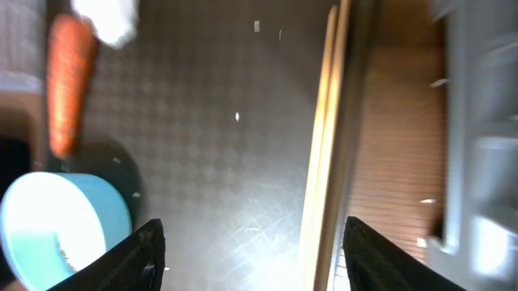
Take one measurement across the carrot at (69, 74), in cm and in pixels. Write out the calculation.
True size ≈ 13.6 cm
Endpoints: (62, 158), (75, 18)
Apparent size = sqrt((75 - 62)^2 + (158 - 18)^2) = 141 px
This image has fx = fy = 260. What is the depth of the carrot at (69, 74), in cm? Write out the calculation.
Distance = focal length * true size / apparent size = 260 * 13.6 / 141 = 25.1 cm
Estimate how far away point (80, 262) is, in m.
0.268
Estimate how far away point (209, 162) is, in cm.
23.0
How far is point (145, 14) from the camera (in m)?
0.234
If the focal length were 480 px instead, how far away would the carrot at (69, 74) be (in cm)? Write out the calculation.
Distance = focal length * true size / apparent size = 480 * 13.6 / 141 = 46.3 cm
